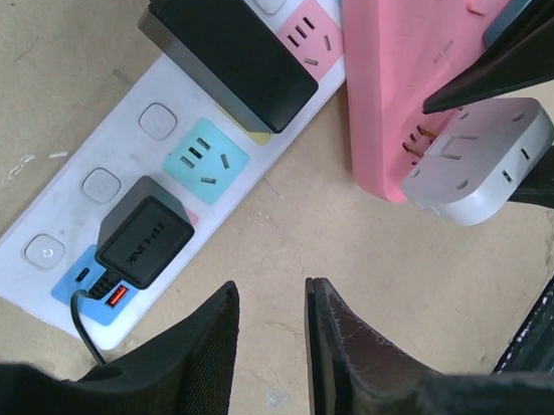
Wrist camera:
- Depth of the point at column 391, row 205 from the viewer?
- 0.299 m
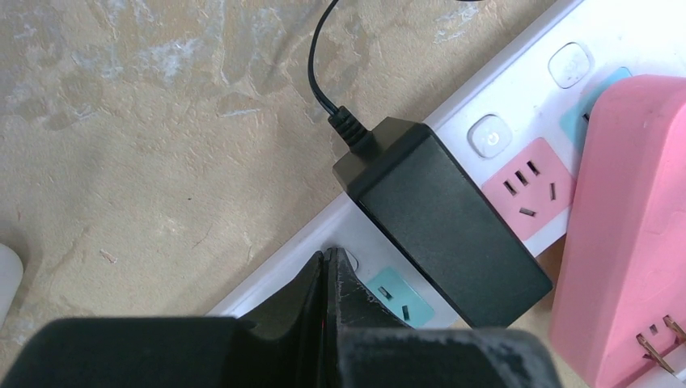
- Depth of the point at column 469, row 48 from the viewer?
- 0.161 m
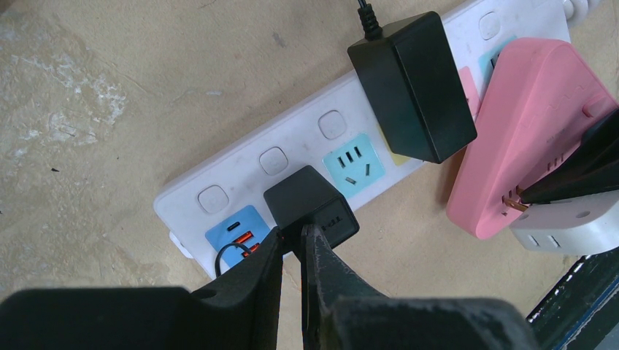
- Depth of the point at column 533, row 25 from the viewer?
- 0.213 m
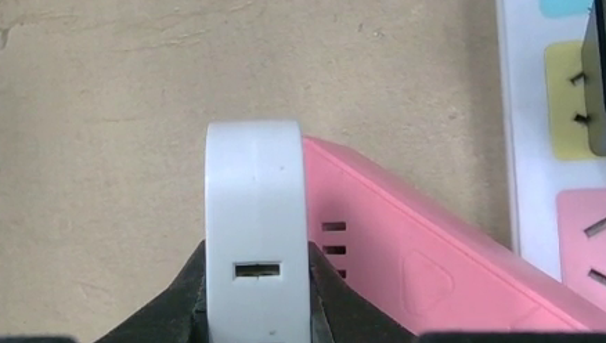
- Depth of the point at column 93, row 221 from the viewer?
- 0.255 m
